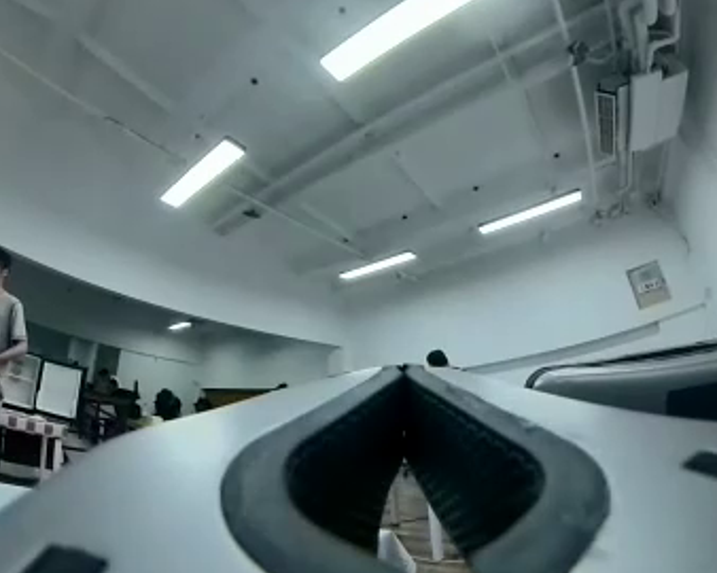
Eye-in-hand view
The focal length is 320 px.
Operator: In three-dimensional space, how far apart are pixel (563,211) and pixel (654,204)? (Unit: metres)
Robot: They're about 1.371 metres apart.
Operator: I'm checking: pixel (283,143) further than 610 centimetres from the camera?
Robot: No.
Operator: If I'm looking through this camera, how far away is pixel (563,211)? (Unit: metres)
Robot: 3.631 metres.
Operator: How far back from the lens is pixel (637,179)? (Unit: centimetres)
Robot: It's roughly 289.9 centimetres from the lens.
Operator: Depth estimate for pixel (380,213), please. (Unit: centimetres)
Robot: Pixel (380,213) sits about 410.5 centimetres away.
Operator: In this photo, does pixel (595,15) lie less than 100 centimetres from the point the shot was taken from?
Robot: No.
